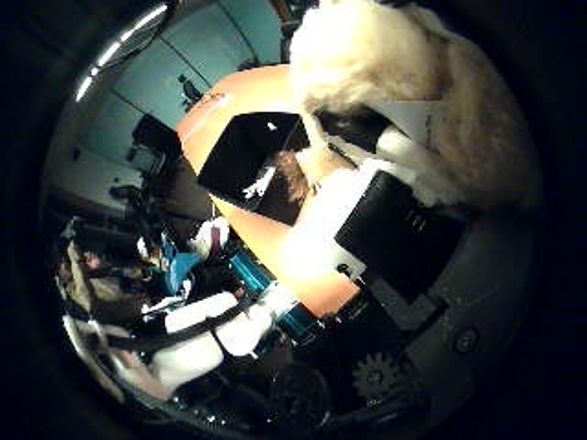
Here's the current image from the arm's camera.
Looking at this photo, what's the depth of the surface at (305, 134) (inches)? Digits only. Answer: 13.8
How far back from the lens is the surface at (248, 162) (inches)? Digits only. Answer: 22.3
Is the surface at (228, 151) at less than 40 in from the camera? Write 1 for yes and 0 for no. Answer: 1
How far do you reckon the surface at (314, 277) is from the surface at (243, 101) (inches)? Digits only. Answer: 54.9
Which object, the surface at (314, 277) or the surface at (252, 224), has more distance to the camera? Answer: surface at (252, 224)
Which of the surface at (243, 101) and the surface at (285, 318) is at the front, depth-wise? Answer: surface at (285, 318)
